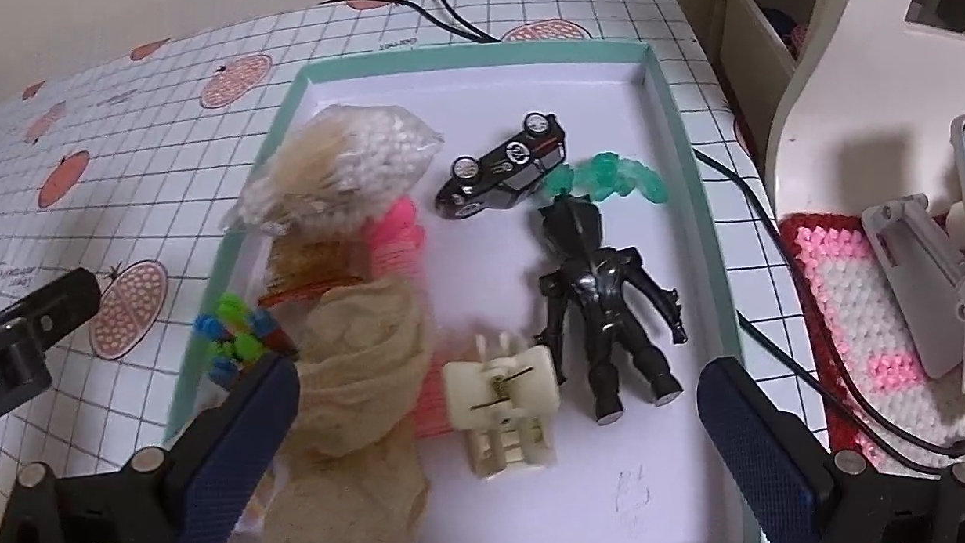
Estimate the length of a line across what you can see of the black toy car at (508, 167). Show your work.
True span ≈ 7.3 cm
Endpoints: (438, 211), (564, 133)
Span in pixels = √((564 − 438)² + (211 − 133)²) = 148 px
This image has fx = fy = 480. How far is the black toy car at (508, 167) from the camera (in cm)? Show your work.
Depth = focal length × true span ÷ span in pixels = 480 × 7.3 ÷ 148 = 23.7 cm
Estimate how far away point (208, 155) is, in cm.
30.0
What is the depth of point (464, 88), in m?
0.303
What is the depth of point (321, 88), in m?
0.306
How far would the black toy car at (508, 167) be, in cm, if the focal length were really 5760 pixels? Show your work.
Depth = focal length × true span ÷ span in pixels = 5760 × 7.3 ÷ 148 = 284.1 cm
